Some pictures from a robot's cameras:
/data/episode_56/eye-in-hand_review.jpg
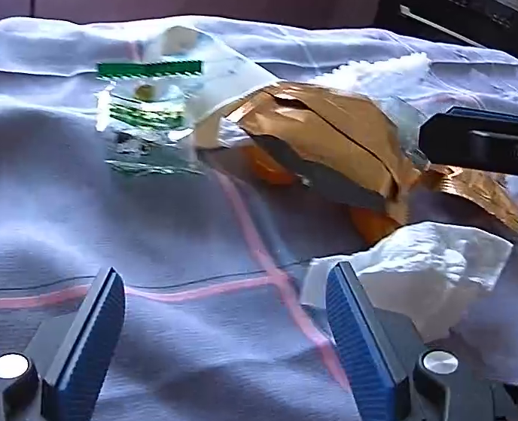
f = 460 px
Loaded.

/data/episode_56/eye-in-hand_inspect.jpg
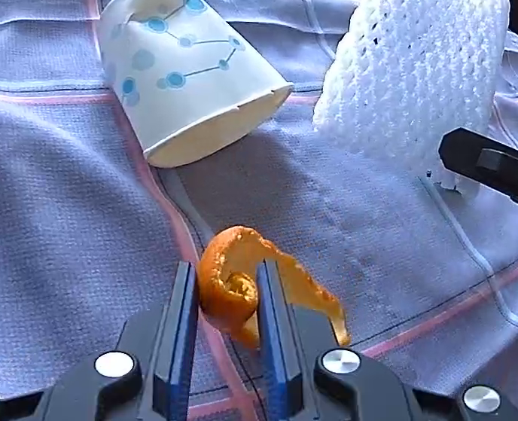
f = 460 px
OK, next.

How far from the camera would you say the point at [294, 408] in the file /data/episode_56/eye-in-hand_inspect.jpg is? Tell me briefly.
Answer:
Somewhere near 7.5 centimeters.
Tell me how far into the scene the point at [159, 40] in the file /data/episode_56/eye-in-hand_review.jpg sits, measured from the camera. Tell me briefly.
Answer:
About 28.1 centimeters from the camera.
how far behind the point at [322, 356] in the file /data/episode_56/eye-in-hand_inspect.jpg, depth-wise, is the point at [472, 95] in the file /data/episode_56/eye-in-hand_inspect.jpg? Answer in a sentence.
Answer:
The point at [472, 95] in the file /data/episode_56/eye-in-hand_inspect.jpg is 10.6 centimeters farther back.
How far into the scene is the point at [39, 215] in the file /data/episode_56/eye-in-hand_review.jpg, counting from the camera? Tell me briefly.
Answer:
Roughly 20.1 centimeters from the viewpoint.
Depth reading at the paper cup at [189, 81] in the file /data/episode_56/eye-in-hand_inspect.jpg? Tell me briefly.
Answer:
18.1 centimeters from the camera.
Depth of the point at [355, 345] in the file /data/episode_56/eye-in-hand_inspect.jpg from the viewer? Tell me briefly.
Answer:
About 18.6 centimeters from the camera.
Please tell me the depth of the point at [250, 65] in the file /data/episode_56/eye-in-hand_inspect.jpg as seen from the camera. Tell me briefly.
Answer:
Maybe 20.0 centimeters.
